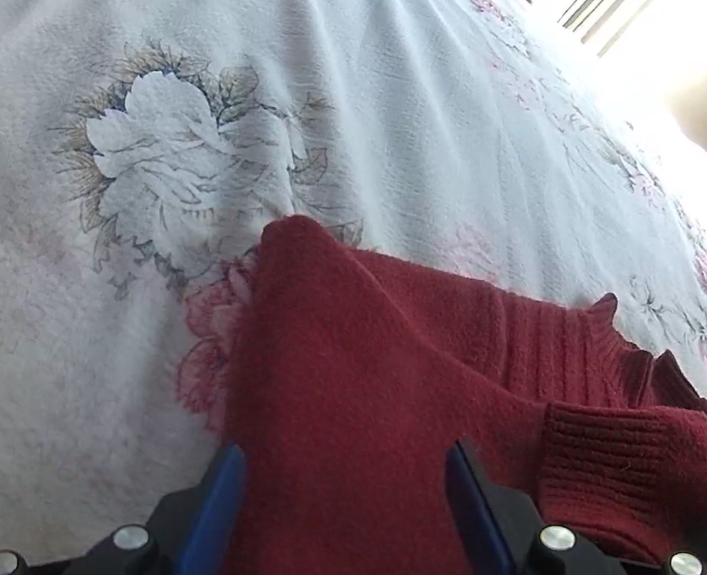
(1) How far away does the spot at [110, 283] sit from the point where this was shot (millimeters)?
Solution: About 167 mm from the camera.
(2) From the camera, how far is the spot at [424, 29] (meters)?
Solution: I'd estimate 0.516 m.
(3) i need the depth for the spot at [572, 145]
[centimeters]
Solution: 54.5 cm.
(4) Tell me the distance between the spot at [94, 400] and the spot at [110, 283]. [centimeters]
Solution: I get 5.0 cm.
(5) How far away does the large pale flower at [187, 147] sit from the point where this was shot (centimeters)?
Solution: 23.4 cm or so.
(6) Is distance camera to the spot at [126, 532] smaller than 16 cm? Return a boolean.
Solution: True
